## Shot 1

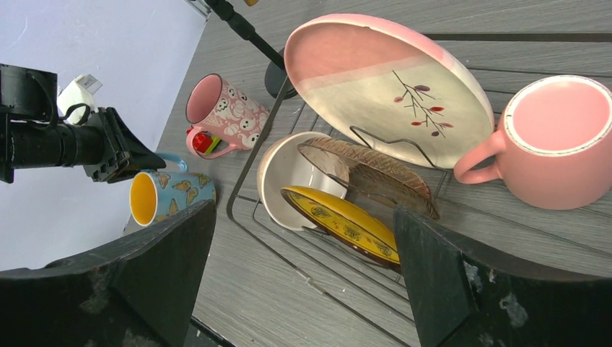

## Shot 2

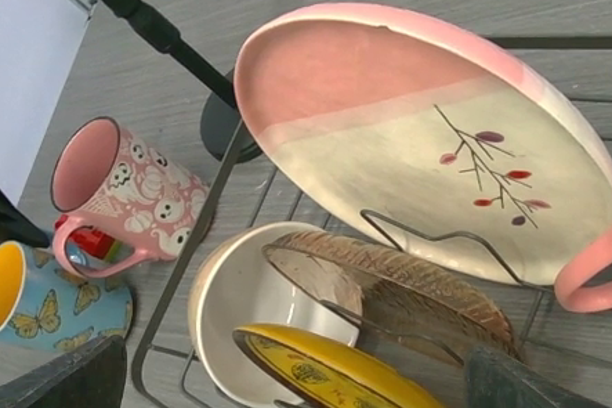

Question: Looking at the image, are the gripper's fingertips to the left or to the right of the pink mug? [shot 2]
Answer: right

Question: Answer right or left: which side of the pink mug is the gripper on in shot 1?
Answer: left

